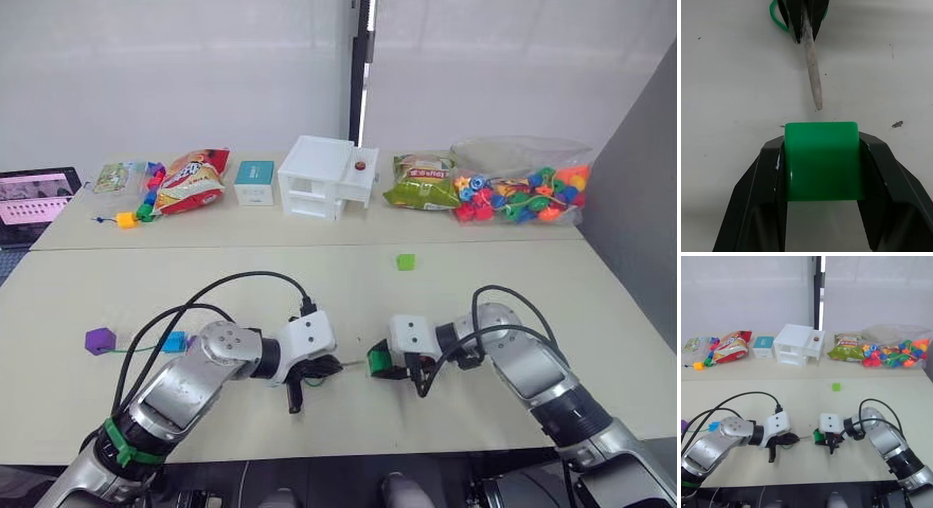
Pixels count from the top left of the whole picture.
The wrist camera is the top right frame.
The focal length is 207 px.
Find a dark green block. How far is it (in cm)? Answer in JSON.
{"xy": [821, 159], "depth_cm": 7.4}
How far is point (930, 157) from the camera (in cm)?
10.4
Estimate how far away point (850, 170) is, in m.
0.072
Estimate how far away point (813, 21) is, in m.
0.098
